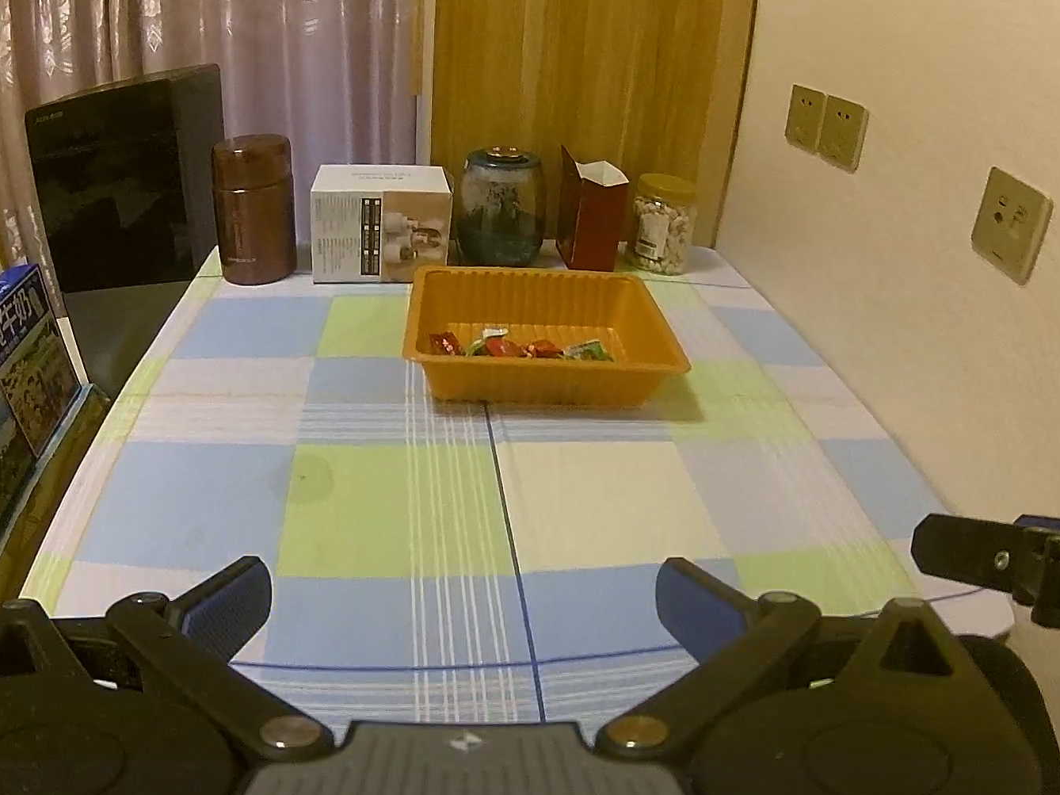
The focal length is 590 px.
If the robot picked up the white box at pixel x=382, y=224, it would carry it to the red carton at pixel x=589, y=211 by moving it to the right in the frame.
In the frame, the brown flask relative to the red carton at pixel x=589, y=211 is on the left.
